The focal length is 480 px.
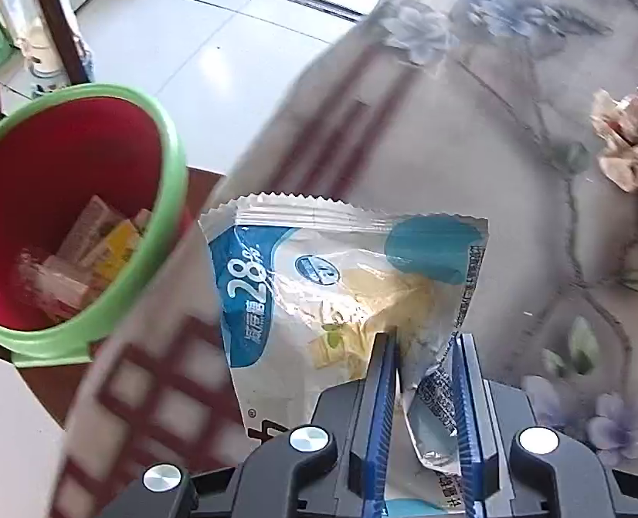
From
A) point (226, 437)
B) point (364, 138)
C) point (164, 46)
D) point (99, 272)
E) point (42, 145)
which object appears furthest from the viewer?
point (164, 46)

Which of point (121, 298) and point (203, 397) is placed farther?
point (121, 298)

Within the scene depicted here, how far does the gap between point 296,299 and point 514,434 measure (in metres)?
0.069

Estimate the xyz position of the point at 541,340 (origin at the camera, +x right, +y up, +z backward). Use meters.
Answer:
(0.119, -0.046, -0.235)

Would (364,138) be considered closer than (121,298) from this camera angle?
Yes

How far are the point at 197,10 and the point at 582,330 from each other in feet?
5.043

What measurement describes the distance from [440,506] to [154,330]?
0.167 metres

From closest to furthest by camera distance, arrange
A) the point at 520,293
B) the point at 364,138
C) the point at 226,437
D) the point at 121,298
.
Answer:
the point at 226,437
the point at 520,293
the point at 364,138
the point at 121,298

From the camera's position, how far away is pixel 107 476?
20.1 centimetres

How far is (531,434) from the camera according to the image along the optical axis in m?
0.074

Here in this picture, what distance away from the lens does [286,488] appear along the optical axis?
0.230ft

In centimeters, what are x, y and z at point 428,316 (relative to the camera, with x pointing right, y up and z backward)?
(2.7, -1.5, -11.8)

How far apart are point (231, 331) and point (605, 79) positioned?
1.197 ft

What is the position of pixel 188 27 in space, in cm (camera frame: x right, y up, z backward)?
(-44.9, 71.4, -134.7)

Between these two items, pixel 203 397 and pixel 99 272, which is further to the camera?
pixel 99 272

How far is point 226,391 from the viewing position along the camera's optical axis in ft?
0.727

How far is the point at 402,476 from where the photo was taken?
0.121 metres

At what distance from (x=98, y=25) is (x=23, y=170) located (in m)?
1.245

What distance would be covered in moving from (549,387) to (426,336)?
0.149 metres

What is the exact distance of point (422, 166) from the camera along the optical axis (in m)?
0.276

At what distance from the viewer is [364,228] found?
0.117 metres

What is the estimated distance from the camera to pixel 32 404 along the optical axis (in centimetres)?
88.1

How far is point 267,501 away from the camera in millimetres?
67
